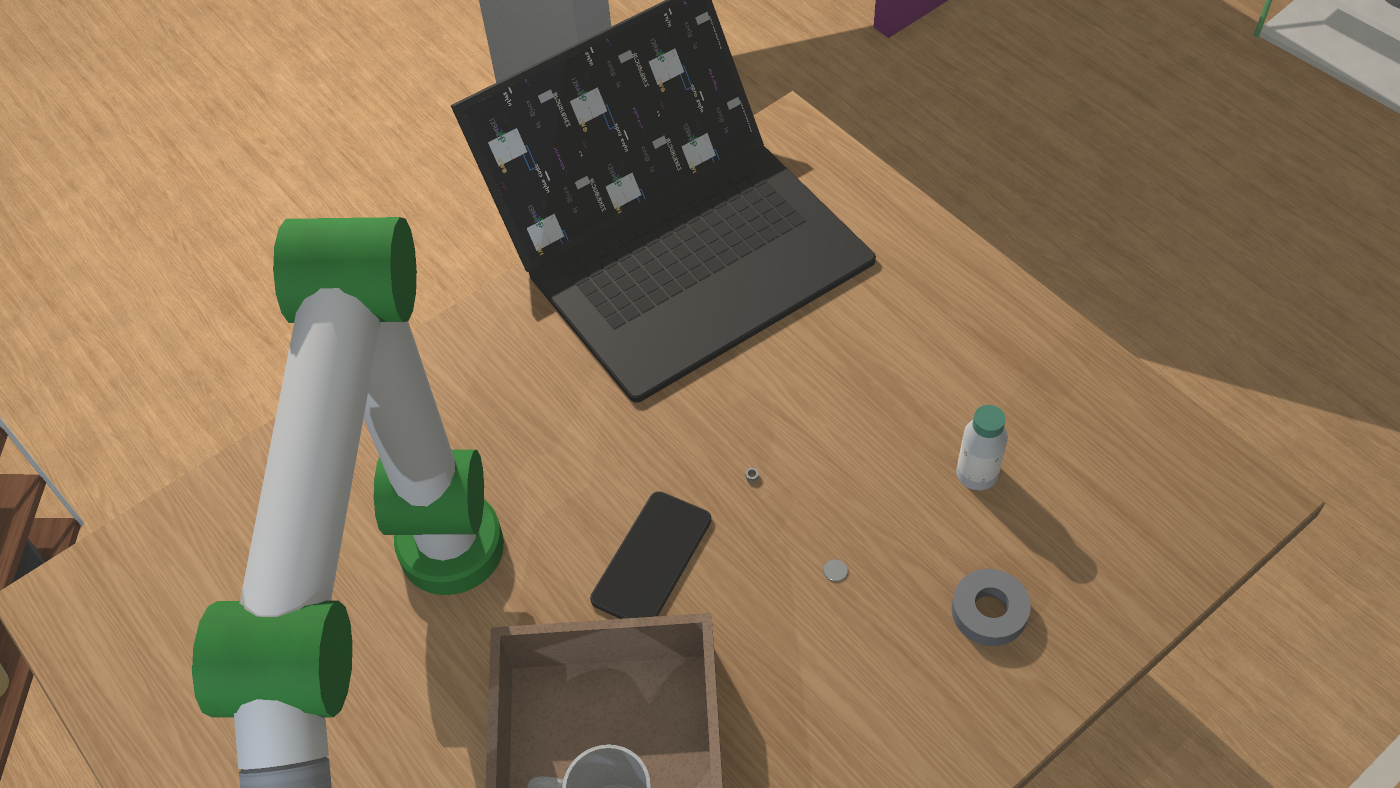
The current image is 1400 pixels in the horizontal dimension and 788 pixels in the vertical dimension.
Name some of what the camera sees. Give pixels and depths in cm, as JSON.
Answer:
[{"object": "coin", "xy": [835, 570], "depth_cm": 138.9}, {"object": "bottle", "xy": [982, 448], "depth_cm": 137.7}]

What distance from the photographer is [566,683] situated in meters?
1.331

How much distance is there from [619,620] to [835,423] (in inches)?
13.46

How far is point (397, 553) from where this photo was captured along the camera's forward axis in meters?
1.384

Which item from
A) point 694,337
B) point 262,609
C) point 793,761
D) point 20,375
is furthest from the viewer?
point 20,375

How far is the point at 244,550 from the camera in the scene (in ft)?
4.693

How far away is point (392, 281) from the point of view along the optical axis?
1.032 m

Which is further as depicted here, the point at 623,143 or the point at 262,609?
the point at 623,143

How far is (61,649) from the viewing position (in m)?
1.376

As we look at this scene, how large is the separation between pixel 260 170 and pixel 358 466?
149.7cm

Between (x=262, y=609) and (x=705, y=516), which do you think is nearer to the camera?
(x=262, y=609)

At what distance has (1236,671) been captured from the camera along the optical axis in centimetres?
212.0

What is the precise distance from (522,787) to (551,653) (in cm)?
12.2

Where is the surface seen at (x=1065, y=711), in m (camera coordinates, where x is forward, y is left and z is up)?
(1.299, -0.334, -0.290)

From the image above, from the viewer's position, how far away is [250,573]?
983 millimetres

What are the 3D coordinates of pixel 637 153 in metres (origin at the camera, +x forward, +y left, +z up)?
(1.635, 0.072, 0.276)

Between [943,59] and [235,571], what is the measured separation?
77.08 inches

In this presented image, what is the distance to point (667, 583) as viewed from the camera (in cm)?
138.1
